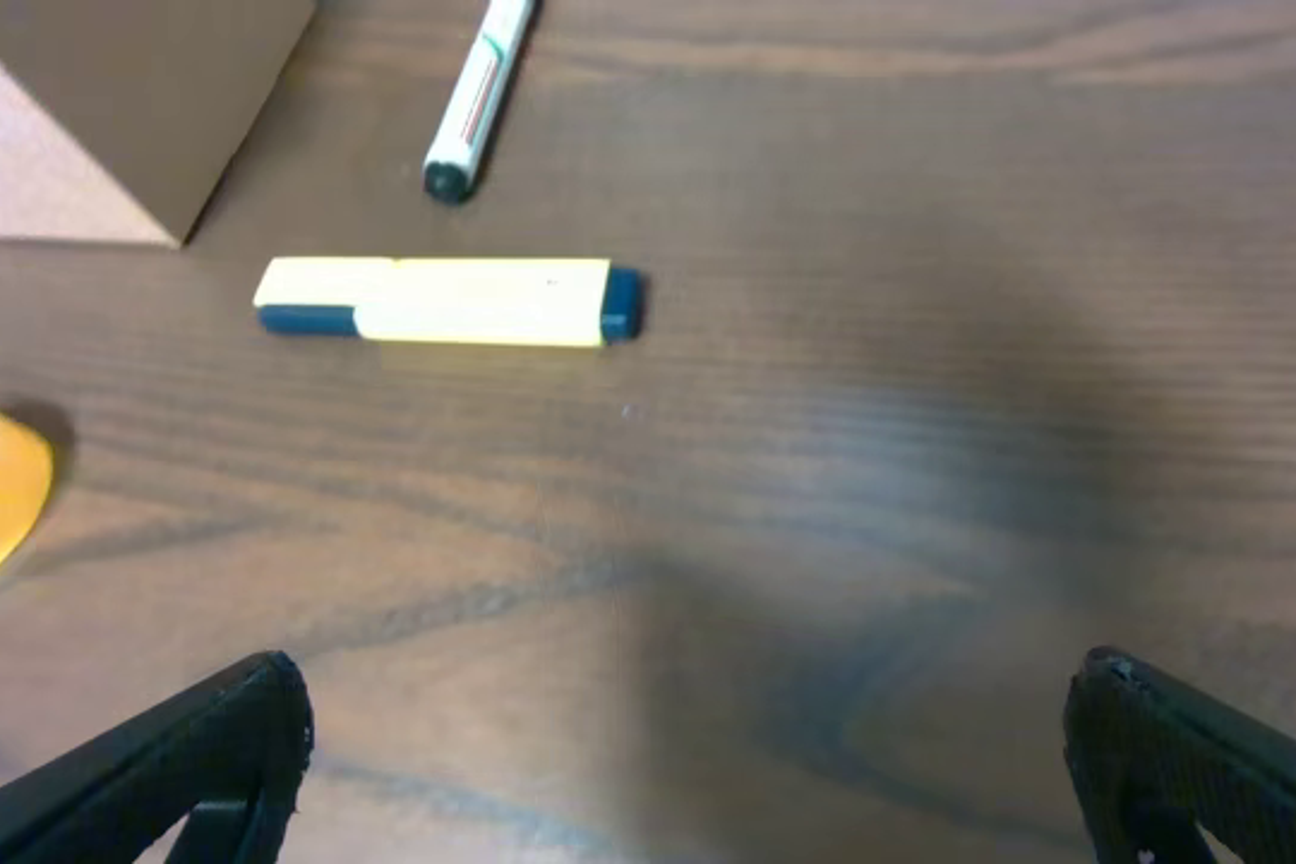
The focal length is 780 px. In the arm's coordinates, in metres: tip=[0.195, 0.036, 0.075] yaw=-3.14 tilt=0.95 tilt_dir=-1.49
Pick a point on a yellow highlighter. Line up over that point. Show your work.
Yellow highlighter: pixel (483, 301)
Spot straight below the gripper: (728, 783)
Offset right in the picture ≈ -0.066 m
Offset up in the picture ≈ 0.126 m
Picture right, in the arm's axes = (cos(yaw), sin(yaw)) = (cos(-3.14), sin(-3.14)) = (-1.000, -0.002)
Picture up, in the arm's axes = (-sin(yaw), cos(yaw)) = (0.002, -1.000)
Move = offset right · picture right + offset up · picture up = -0.066 · (-1.000, -0.002) + 0.126 · (0.002, -1.000) = (0.066, -0.126) m
Goal = tip + move = (0.195, 0.036) + (0.066, -0.126) = (0.261, -0.090) m
Distance to move = √(0.066² + (-0.126)²) = 0.142 m
Lined up already (within 0.02 m)? 0.142 ≥ 0.02, so no
